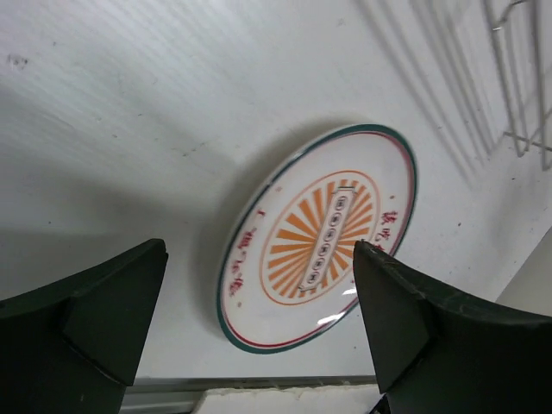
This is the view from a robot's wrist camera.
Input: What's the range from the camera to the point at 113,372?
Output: ~10.3 centimeters
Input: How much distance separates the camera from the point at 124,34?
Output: ~12.1 centimeters
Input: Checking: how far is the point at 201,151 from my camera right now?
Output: ~16.1 centimeters
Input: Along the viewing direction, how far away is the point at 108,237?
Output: ~15.3 centimeters
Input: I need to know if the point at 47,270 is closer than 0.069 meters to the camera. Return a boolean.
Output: false
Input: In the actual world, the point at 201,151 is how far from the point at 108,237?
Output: ~5.8 centimeters
